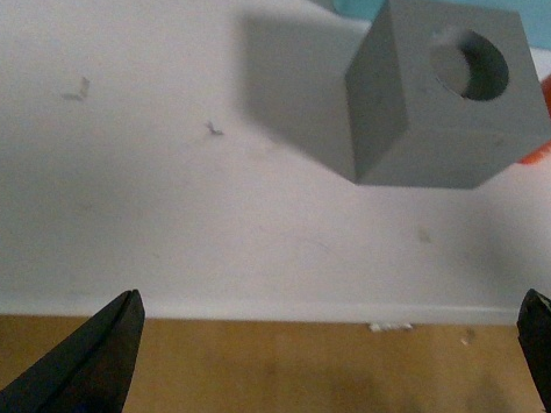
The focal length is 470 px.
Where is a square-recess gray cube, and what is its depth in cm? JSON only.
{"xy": [446, 104], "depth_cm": 24.7}
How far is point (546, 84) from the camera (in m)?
0.299
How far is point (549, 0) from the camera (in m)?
0.333
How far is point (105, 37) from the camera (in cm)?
31.6
